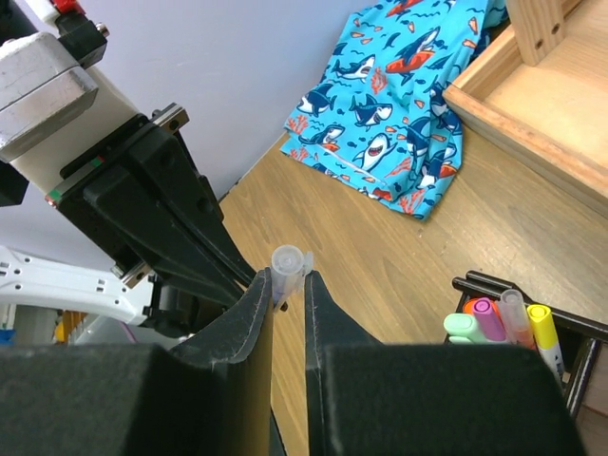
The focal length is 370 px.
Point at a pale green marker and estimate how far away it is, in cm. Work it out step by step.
Location: (461, 325)
Edges: (444, 320), (481, 331)
Size in pixels = sqrt((481 - 444)^2 + (331 - 320)^2) = 39 px
Actual size ≈ 2.3 cm
Depth = focal length * actual size / size in pixels = 370 * 2.3 / 39 = 21.8 cm
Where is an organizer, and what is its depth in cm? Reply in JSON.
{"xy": [533, 94], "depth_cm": 42.9}
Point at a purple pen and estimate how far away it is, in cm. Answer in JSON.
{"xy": [488, 320], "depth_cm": 21.8}
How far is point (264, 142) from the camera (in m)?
0.767
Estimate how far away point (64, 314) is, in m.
2.256
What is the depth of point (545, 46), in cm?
42.6
